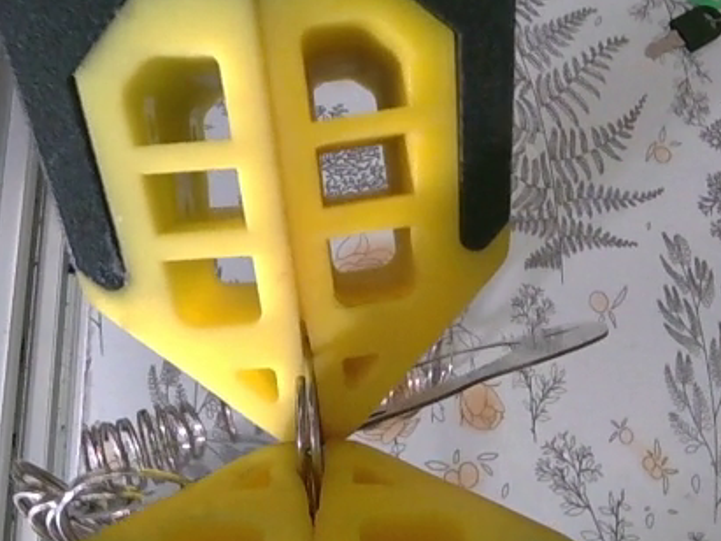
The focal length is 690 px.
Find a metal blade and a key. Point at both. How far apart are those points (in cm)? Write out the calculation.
Metal blade: at (553, 343), depth ≈ 27.0 cm
Key: at (697, 27), depth ≈ 30.9 cm
Difference across the image ≈ 15.8 cm
Depth difference = 30.9 - 27.0 = 3.9 cm
Total distance = √(difference across the image² + depth difference²) = √(15.8² + 3.9²) = 16.3 cm
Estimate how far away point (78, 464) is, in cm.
25.0
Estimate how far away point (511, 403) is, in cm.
26.3
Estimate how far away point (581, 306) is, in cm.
27.5
